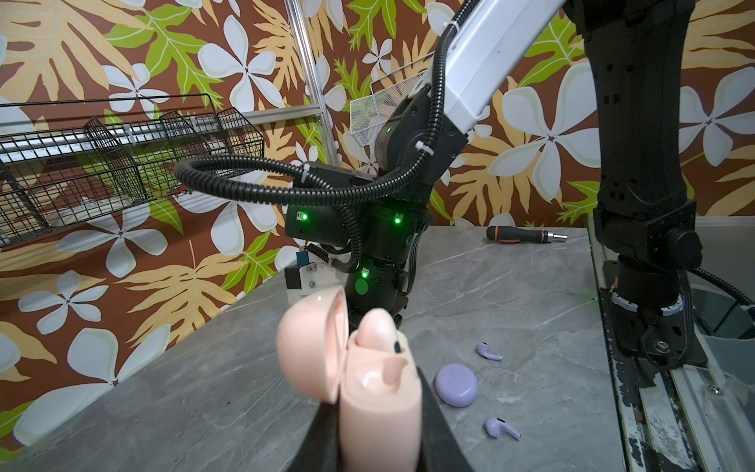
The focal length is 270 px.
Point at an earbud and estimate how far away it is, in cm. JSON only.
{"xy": [494, 423], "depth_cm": 27.6}
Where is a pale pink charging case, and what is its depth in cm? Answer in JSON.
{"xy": [331, 369], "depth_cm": 6.8}
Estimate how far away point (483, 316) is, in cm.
42.8
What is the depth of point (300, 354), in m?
0.067
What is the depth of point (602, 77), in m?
0.262
